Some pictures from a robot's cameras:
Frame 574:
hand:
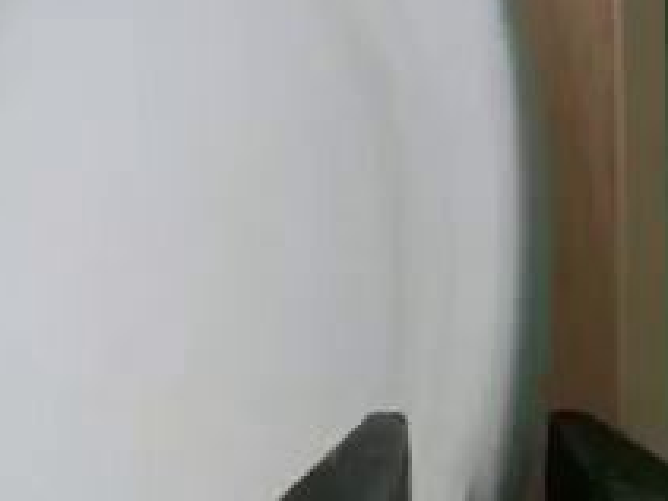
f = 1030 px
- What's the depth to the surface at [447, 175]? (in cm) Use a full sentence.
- Seen from the camera, the surface at [447, 175] lies at a depth of 12.7 centimeters.
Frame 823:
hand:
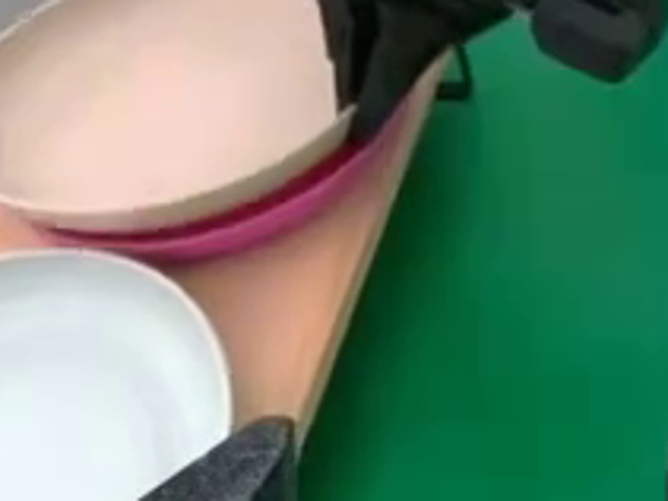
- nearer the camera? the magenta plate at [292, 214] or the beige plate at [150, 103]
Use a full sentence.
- Comparing how far the magenta plate at [292, 214] and the beige plate at [150, 103] are from the camera, the nearer is the magenta plate.
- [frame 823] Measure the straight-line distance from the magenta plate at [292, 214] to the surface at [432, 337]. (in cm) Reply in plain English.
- Straight-line distance, the magenta plate at [292, 214] to the surface at [432, 337]: 7.8 centimeters.
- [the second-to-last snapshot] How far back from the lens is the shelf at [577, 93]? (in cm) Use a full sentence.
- From the lens, the shelf at [577, 93] is about 11.6 centimeters away.
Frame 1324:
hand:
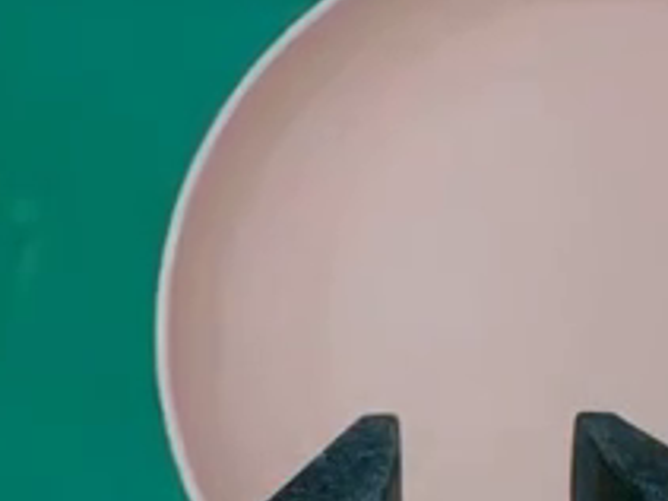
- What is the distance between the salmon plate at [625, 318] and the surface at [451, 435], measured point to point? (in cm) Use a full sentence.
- Measured point to point, the salmon plate at [625, 318] and the surface at [451, 435] are 5.0 centimeters apart.
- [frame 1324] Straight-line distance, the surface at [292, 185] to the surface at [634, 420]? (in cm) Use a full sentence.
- The direct distance between the surface at [292, 185] and the surface at [634, 420] works out to 10.4 centimeters.
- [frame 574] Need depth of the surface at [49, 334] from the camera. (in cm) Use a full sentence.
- From where the picture was taken, the surface at [49, 334] is about 18.9 centimeters away.
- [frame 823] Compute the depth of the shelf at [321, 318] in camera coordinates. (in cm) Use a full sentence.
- The shelf at [321, 318] appears at a camera distance of 38.6 centimeters.
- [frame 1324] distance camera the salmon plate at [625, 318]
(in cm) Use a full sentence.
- The distance between the lens and the salmon plate at [625, 318] is 24.2 centimeters.
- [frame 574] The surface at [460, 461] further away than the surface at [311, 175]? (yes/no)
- No
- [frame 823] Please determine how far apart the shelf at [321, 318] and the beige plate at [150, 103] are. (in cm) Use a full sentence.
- Taking depth into account, the shelf at [321, 318] and the beige plate at [150, 103] are 15.6 centimeters apart.
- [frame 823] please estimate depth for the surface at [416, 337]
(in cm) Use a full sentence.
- The distance between the lens and the surface at [416, 337] is 42.7 centimeters.
